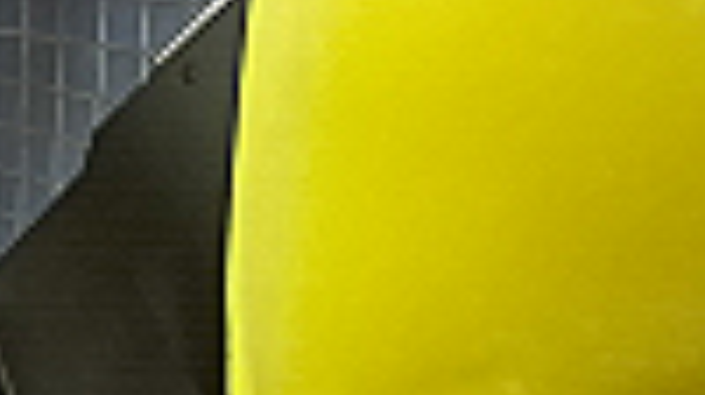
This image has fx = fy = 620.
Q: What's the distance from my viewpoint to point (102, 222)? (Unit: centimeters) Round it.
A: About 33cm
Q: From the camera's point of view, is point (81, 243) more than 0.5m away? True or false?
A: False
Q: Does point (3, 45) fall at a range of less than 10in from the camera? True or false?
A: False
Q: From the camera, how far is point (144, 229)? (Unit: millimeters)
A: About 308mm
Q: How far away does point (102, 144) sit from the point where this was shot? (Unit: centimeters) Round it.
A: About 31cm
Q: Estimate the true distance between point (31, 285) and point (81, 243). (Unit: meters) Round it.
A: About 0.06m
